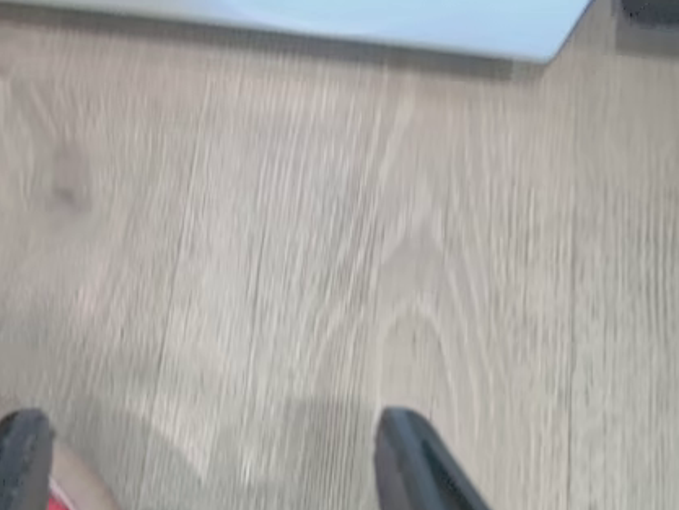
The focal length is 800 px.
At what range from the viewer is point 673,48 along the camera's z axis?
0.444 metres

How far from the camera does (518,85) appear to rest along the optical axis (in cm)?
42.3

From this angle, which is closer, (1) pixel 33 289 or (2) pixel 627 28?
(1) pixel 33 289

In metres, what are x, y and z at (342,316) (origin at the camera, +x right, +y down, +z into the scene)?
(0.000, 0.028, 0.370)

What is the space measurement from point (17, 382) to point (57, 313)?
0.036m

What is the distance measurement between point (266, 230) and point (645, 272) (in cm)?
17.6

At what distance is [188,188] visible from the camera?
1.246 ft

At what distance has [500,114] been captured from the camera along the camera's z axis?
16.41 inches

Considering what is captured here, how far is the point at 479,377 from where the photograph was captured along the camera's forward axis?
1.216ft

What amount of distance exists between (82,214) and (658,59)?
299mm

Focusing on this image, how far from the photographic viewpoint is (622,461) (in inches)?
14.48

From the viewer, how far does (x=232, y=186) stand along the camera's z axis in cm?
38.3

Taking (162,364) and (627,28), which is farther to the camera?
(627,28)

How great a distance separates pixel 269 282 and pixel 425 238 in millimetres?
76

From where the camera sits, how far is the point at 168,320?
357 mm

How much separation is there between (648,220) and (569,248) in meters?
0.043

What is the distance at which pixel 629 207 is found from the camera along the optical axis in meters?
0.410

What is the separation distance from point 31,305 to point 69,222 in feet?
0.143

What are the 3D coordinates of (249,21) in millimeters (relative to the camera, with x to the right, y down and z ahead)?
(-42, -105, 368)

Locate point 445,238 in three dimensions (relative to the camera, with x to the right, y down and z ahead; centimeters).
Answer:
(4.7, -0.7, 39.0)
